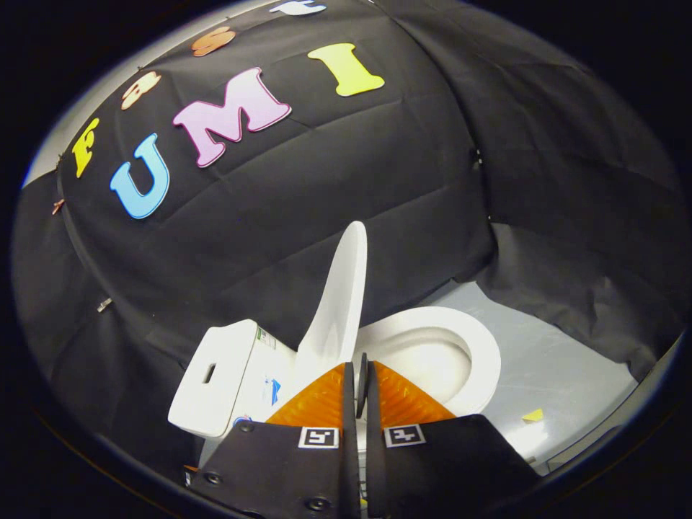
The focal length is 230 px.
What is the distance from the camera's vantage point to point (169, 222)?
0.701 m

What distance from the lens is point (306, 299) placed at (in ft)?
3.172

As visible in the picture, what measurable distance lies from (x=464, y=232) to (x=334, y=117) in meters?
0.736

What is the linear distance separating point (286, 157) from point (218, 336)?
2.163ft

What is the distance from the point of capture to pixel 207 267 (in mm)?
825

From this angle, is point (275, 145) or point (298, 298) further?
point (298, 298)

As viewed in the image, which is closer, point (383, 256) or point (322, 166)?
point (322, 166)

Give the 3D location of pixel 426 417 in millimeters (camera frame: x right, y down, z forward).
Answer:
(34, 79, 74)

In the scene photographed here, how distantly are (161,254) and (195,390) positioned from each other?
698 millimetres

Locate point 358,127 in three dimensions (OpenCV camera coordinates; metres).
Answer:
(0.035, -0.498, 0.647)

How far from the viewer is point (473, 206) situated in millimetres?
844

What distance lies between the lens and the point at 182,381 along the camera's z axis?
0.381 meters

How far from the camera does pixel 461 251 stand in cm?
95.2

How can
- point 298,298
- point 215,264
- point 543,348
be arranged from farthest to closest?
point 298,298
point 215,264
point 543,348

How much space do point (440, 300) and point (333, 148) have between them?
87.8 centimetres

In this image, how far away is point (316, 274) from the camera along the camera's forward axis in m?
0.911

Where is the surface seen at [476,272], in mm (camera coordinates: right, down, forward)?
(652, 75, 1036)

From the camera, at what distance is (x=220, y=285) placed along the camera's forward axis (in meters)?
0.876

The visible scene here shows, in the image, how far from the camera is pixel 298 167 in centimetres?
69.5

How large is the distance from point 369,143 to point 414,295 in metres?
0.775

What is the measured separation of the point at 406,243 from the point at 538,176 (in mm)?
592

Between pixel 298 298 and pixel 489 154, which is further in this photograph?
pixel 298 298

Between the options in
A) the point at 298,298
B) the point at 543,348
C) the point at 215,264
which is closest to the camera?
the point at 543,348
